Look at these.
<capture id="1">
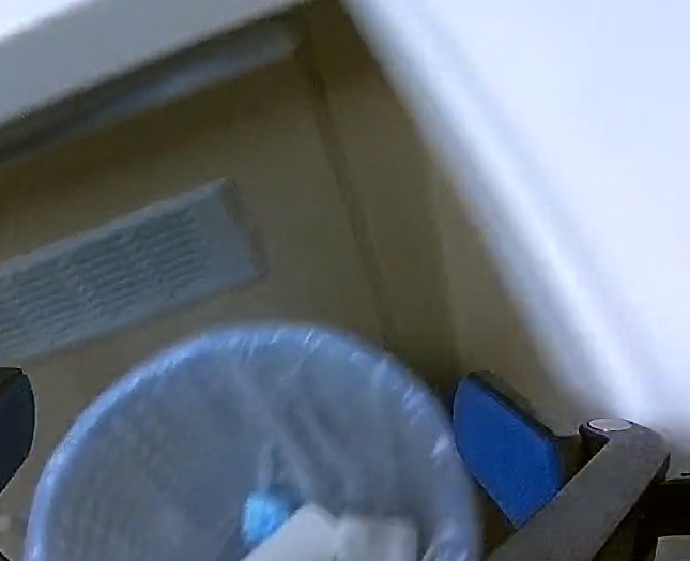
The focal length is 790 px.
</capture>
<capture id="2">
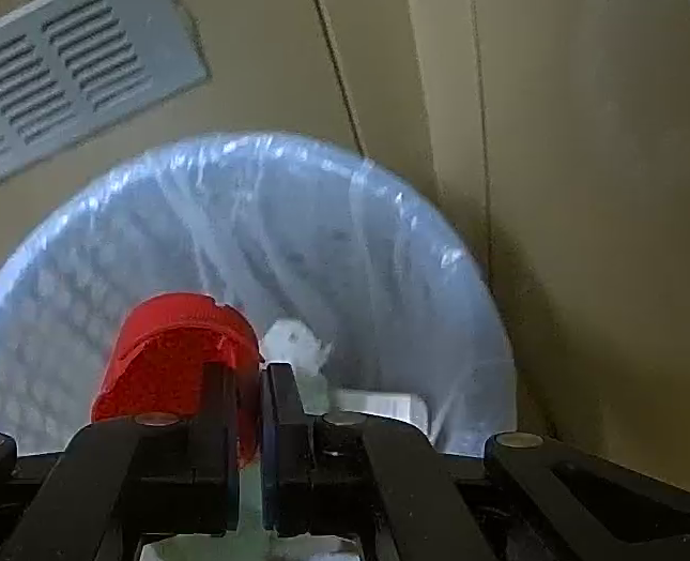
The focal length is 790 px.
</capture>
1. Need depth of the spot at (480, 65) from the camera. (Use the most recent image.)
32.0 cm
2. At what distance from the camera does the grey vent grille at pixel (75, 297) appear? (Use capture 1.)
42.7 cm
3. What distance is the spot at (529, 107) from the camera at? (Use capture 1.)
19.4 cm
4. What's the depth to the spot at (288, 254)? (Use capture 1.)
45.1 cm
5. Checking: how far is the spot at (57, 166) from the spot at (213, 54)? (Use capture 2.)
9.5 cm
